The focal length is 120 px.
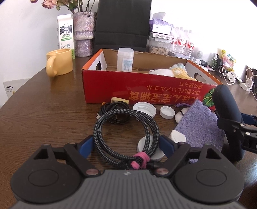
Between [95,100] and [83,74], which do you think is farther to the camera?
[95,100]

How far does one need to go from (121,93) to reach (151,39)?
0.44 meters

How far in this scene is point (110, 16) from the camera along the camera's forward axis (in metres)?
0.45

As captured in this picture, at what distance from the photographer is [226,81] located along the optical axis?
0.55m

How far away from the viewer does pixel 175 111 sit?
0.23 meters

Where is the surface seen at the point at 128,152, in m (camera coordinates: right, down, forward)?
(0.001, 0.062, 0.157)

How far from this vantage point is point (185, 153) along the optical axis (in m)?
0.08

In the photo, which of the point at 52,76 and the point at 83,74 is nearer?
the point at 83,74

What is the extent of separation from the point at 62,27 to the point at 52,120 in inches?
18.06

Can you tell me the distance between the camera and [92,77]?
0.20m

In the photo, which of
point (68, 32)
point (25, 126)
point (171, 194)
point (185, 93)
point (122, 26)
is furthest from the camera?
point (122, 26)

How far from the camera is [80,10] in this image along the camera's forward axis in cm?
40.2

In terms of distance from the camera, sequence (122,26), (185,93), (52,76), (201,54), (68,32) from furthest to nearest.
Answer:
(201,54) → (122,26) → (68,32) → (52,76) → (185,93)

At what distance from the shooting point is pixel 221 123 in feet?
0.47

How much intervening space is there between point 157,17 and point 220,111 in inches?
22.70

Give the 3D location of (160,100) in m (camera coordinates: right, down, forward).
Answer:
(0.065, -0.014, 0.236)

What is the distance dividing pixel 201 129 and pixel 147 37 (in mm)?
513

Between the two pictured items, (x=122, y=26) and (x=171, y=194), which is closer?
(x=171, y=194)

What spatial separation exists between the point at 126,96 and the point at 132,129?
0.220 feet

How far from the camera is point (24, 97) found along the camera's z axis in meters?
0.23

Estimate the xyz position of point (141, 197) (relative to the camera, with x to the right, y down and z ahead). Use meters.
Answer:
(0.006, 0.039, 0.041)

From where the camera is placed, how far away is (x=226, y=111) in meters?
0.14

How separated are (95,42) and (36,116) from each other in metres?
0.47
